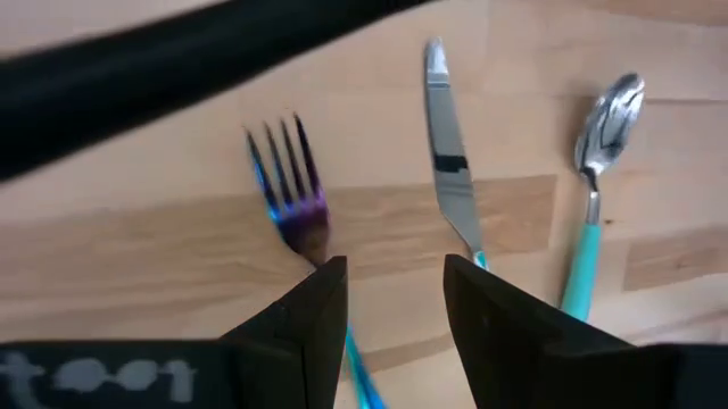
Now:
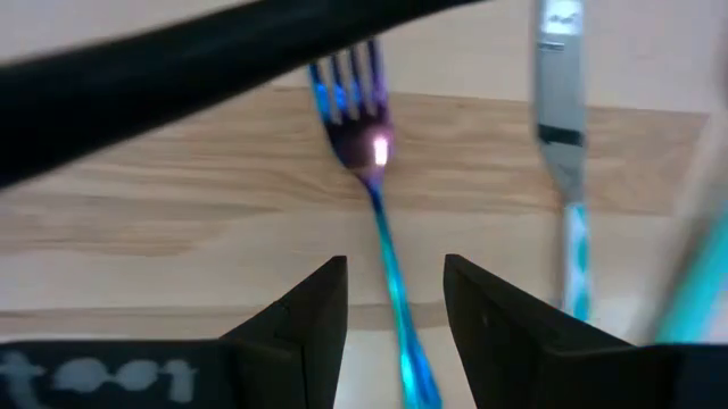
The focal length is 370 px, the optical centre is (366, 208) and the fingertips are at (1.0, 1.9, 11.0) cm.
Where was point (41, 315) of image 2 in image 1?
out of view
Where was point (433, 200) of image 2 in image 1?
[368, 268]
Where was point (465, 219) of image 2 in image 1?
[395, 278]
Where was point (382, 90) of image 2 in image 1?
[318, 182]
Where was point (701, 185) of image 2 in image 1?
[562, 224]
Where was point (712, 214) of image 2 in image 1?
[575, 242]
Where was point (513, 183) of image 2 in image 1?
[425, 245]
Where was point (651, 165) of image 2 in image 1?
[524, 216]
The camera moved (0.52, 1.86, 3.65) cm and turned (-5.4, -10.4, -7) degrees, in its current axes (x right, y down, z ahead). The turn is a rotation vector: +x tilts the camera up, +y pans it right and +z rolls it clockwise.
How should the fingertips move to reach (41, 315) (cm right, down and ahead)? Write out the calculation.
Match in image 1: out of view, so can't triangulate
Depth by eye ≈ 15.1 cm
Right of the camera ≈ -13.5 cm
Down from the camera ≈ 4.4 cm
From the fingertips = (right, down, depth) - fingertips = (-13.5, 4.4, 15.1) - (1.0, 1.9, 11.0) = (-14.5, 2.5, 4.1) cm
Between the fingers? no
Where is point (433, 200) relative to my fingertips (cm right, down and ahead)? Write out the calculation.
Match in image 1: (368, 268)
Lens distortion: small
With the camera's turn undone = (368, 268) rotated by (5.4, 10.4, 7) degrees = (430, 237)
Parallax in y = 237 - 200 = 37 px
Pixels from centre = 237 - 208 = 29 px
Depth = (focal length * move down - pixels from centre * move ahead) / parallax = (370 * 1.86 - 29 * 3.65) / 37 = (688.2 - 105.85) / 37 = 582.35 / 37 = 15.7 cm
Right of the camera = (x - centre x) * depth / focal length = (433 - 366) * 15.7 / 370 = 2.8 cm
Down from the camera = (y - centre y) * depth / focal length = (200 - 208) * 15.7 / 370 = -0.3 cm
From the fingertips = (right, down, depth) - fingertips = (2.8, -0.3, 15.7) - (1.0, 1.9, 11.0) = (1.8, -2.2, 4.7) cm
Between the fingers? no
